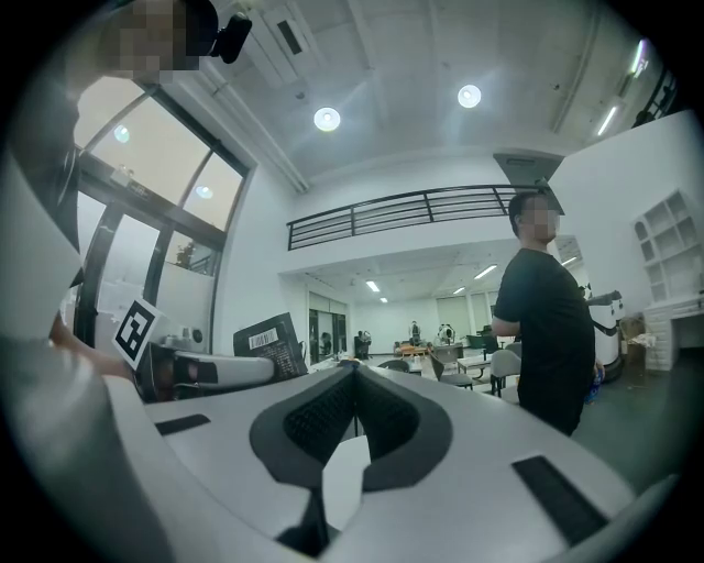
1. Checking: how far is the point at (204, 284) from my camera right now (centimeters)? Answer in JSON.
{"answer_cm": 230.0}
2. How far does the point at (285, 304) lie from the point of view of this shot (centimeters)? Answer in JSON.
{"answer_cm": 373.6}
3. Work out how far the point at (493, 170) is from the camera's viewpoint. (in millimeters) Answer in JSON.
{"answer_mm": 2913}
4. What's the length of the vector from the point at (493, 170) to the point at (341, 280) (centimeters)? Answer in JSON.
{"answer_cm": 516.6}
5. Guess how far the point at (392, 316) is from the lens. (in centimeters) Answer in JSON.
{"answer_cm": 702.6}
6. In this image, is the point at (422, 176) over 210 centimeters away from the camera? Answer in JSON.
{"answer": true}
